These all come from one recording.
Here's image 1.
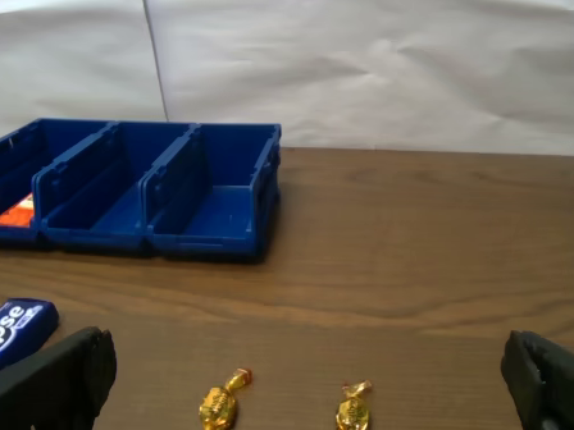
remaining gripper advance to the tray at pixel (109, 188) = 0.328 metres
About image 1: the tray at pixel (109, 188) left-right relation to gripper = left
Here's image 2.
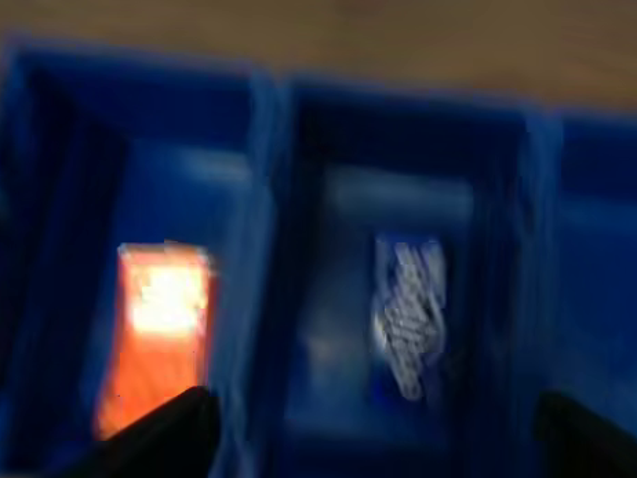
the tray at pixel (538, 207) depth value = 0.171 metres
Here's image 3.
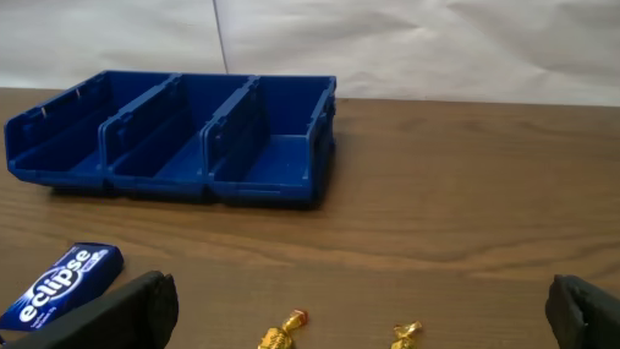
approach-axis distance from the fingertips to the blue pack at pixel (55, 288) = 0.118 metres
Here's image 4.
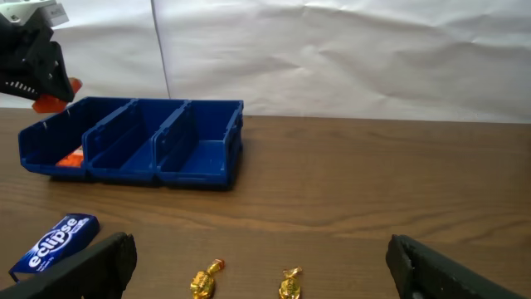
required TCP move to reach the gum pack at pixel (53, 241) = 0.217 metres to the left; 0.136 metres down; 0.122 metres forward
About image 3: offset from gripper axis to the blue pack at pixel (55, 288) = 0.214 metres to the left; 0.136 metres down
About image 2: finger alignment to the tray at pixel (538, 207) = 0.057 metres to the right; 0.008 metres up
